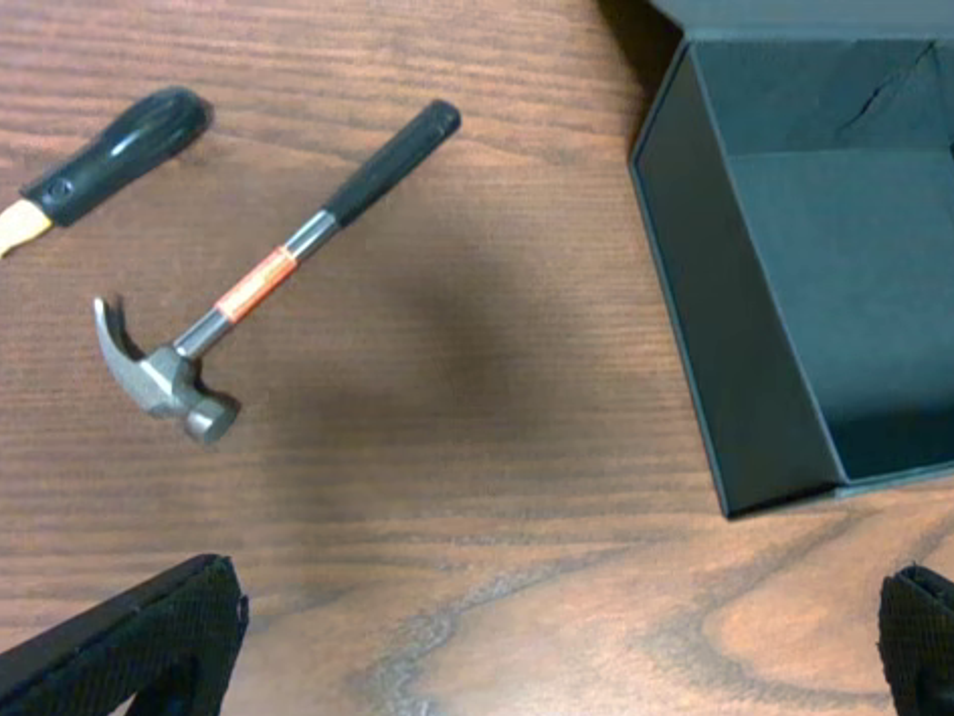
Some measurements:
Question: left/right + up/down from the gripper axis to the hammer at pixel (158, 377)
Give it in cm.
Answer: Shift 14.6 cm left and 3.5 cm down.

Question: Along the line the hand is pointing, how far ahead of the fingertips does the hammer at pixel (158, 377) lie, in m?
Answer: The hammer at pixel (158, 377): 0.138 m.

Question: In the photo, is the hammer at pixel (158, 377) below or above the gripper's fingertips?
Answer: The hammer at pixel (158, 377) appears above the gripper's fingertips in the photo.

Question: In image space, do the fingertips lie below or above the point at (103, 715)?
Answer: In the image, the fingertips are above the point at (103, 715).

